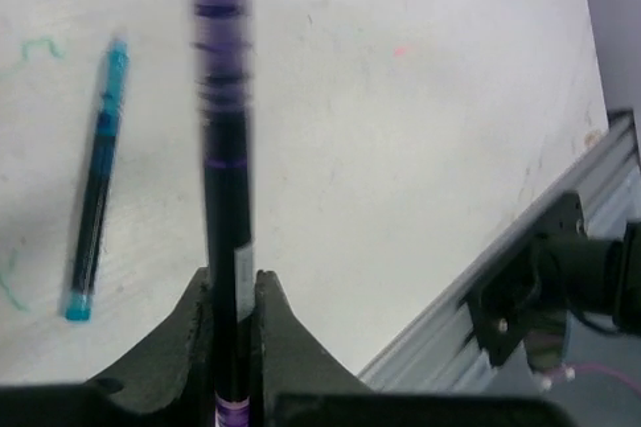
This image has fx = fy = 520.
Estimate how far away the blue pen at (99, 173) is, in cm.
21.6
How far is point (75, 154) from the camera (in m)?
0.210
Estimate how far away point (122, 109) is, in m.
0.222
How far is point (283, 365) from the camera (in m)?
0.083
